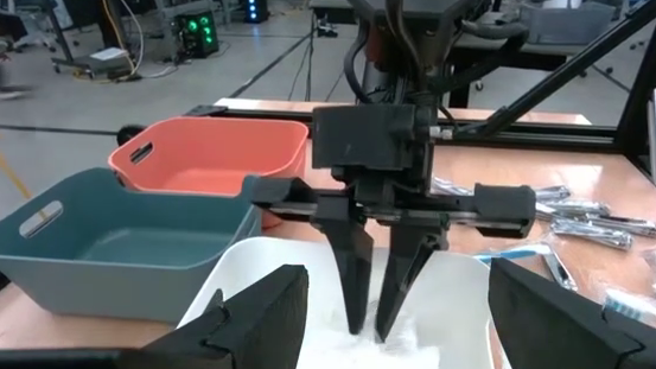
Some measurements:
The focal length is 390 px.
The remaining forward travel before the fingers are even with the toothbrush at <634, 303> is 178 millimetres.
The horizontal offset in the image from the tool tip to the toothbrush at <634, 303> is 220 millimetres to the right.
